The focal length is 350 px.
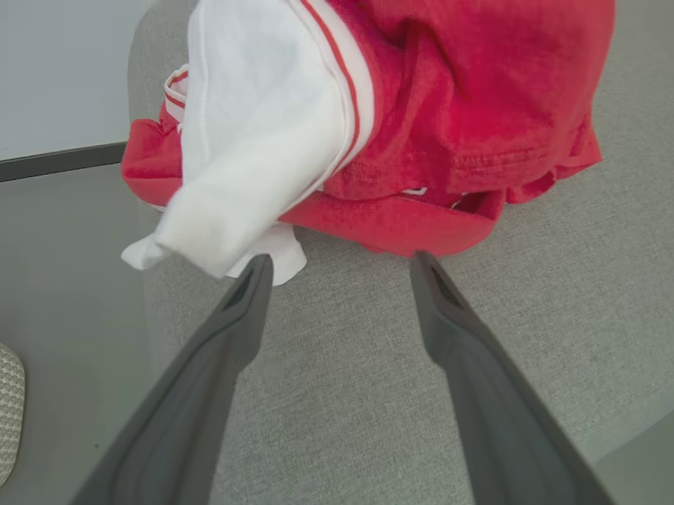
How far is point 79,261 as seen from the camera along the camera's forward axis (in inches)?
18.67

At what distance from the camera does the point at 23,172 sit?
20.76 inches

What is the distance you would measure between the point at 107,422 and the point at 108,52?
0.475m

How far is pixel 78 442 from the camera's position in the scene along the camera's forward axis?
0.379 m

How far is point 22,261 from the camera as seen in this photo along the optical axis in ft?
1.520

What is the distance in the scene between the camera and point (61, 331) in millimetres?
427

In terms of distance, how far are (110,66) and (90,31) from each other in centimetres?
5.2

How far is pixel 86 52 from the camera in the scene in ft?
1.419

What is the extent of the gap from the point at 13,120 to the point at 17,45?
0.139m

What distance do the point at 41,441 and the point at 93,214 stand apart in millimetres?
309

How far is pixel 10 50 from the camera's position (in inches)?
15.94

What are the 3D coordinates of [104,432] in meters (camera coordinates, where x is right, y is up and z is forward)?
(-0.275, -0.214, 0.392)

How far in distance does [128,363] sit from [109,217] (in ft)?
0.740

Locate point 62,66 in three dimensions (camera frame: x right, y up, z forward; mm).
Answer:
(-373, 253, 441)

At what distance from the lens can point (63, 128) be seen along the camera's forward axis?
52.1 centimetres

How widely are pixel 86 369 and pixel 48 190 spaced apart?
0.990ft

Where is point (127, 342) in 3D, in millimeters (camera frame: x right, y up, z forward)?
(-274, -118, 440)

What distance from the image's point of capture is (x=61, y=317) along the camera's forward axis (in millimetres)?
436
